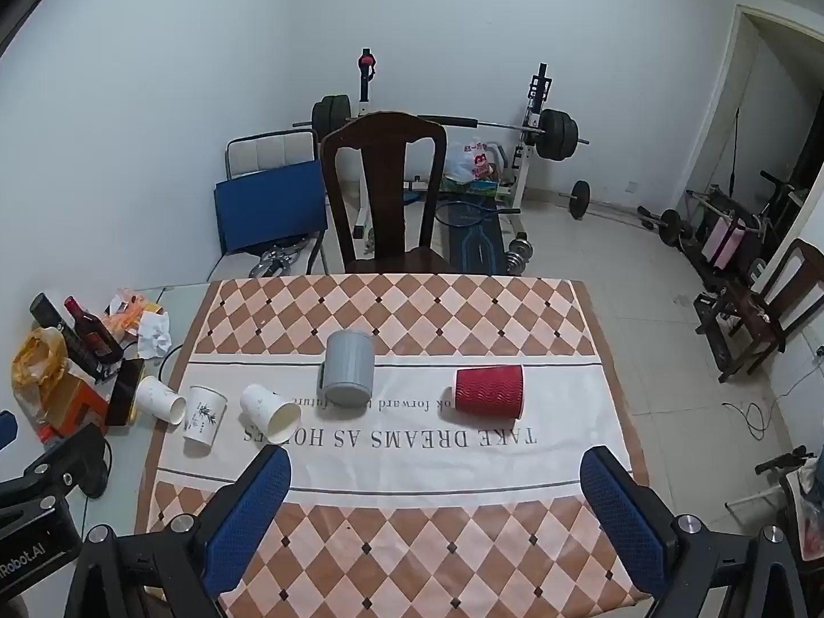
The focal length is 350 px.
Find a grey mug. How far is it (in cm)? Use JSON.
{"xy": [347, 376], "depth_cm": 50.5}
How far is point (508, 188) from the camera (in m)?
2.125
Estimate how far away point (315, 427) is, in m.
0.532
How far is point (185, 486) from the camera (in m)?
0.438
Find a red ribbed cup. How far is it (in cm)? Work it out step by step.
Position in the image: (486, 392)
Edge pixels: (455, 391), (523, 391)
Span in pixels = 523 − 455 = 68 px
Actual span ≈ 10.3 cm
Depth = focal length × actual span / span in pixels = 350 × 10.3 / 68 = 53.0 cm
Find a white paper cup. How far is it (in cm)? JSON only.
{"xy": [205, 404], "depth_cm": 47.1}
